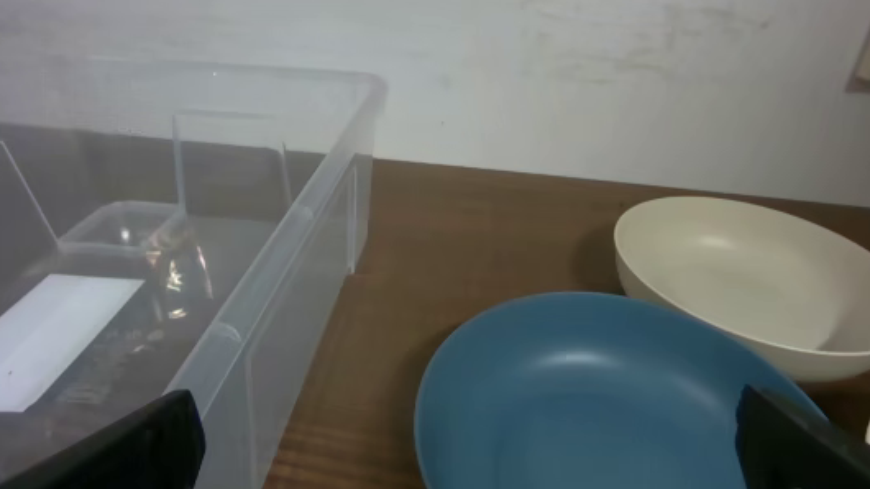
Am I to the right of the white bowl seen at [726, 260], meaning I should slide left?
no

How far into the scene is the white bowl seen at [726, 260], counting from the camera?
46.9 cm

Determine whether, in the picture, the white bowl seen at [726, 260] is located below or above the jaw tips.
above

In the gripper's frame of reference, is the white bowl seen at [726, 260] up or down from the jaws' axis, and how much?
down 15.2 cm

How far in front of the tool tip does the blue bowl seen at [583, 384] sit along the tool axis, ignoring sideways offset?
18.8 cm

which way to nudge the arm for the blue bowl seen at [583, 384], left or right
right

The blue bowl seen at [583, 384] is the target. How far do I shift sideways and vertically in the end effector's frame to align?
right 7.8 cm / down 15.7 cm

